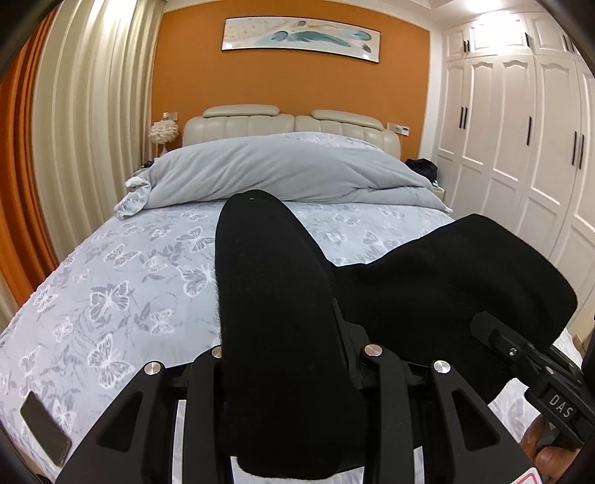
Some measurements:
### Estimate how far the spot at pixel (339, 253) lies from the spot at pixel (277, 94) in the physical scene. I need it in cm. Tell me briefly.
roughly 172.9 cm

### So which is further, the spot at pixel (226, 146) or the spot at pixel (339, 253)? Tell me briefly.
The spot at pixel (226, 146) sits farther back.

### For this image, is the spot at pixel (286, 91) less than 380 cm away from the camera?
yes

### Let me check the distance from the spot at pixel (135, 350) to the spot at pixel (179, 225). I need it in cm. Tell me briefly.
~52.0 cm

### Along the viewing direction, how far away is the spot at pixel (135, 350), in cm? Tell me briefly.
I'd say 31.1 cm.

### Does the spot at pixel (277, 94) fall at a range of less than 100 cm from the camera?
no

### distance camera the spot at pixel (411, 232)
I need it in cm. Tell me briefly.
Roughly 84.6 cm.

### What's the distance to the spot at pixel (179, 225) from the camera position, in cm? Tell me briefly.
Somewhere near 73.8 cm.

